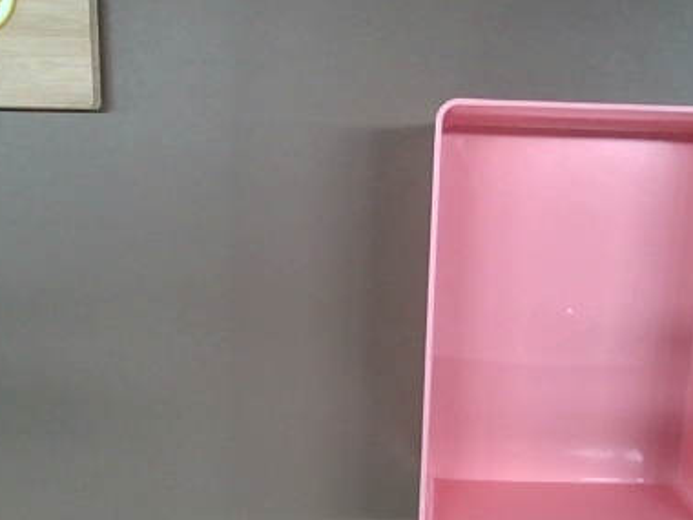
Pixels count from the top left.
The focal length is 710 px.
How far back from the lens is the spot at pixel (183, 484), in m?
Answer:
roughly 0.613 m
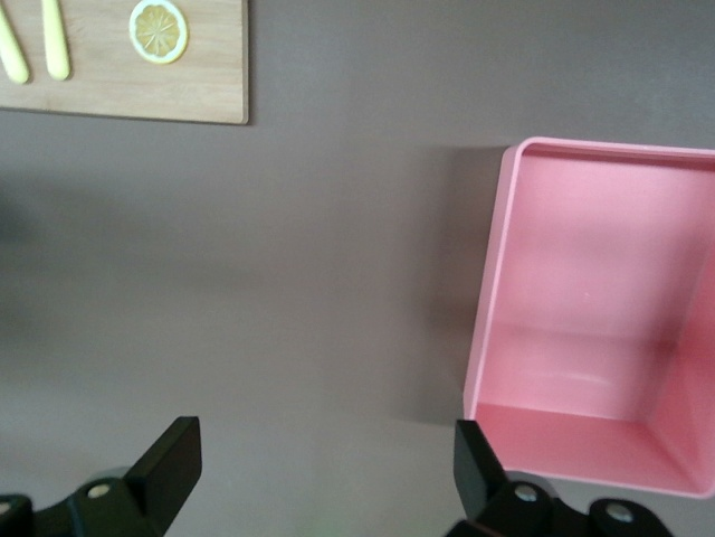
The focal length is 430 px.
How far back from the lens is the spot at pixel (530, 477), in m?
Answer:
roughly 0.549 m
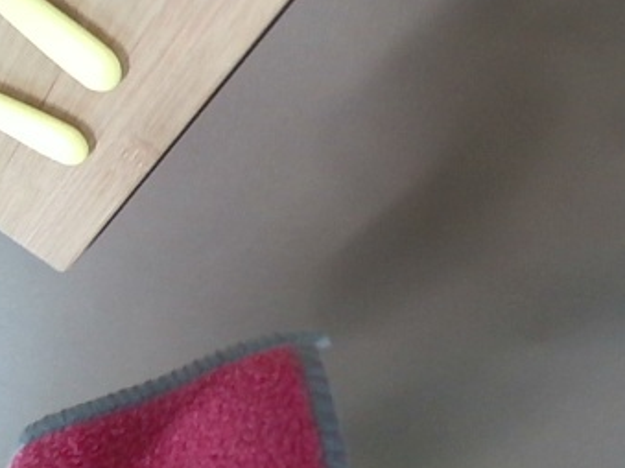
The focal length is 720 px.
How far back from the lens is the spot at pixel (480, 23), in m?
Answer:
roughly 0.261 m
